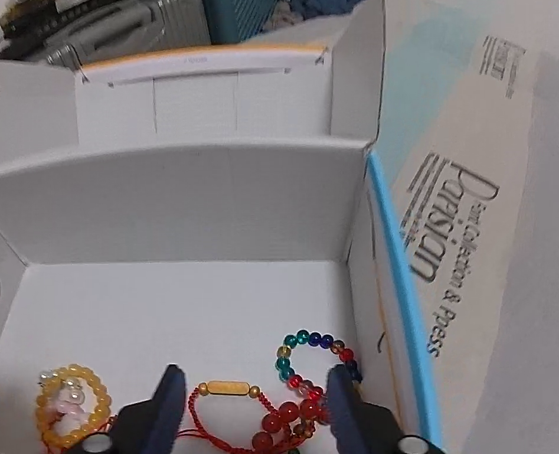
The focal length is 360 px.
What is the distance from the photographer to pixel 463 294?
291 mm

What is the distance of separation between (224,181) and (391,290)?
0.458ft

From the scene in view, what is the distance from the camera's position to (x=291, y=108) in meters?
0.45

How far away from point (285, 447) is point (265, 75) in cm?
40.8

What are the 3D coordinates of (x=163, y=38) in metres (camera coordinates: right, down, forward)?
(-0.222, -0.389, 0.638)

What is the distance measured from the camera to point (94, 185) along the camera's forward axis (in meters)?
0.25

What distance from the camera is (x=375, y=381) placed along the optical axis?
19.9cm

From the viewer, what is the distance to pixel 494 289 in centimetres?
29.4

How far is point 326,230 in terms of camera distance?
28.9 centimetres

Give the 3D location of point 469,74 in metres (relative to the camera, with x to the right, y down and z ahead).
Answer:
(0.379, -0.321, 0.616)

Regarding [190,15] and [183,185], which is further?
[190,15]

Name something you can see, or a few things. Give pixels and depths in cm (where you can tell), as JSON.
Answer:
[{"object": "printed sheet", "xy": [457, 232], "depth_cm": 34.3}, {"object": "multicoloured bead bracelet", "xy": [313, 341]}, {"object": "gold tube", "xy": [230, 389], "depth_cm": 23.1}, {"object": "red bead bracelet", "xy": [268, 444]}]

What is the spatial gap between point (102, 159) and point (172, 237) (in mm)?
91

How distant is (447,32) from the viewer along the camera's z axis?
0.72m

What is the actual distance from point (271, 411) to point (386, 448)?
17.4cm

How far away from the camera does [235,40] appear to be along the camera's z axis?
782 mm

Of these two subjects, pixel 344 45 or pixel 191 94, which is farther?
pixel 191 94

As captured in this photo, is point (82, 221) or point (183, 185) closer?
point (183, 185)
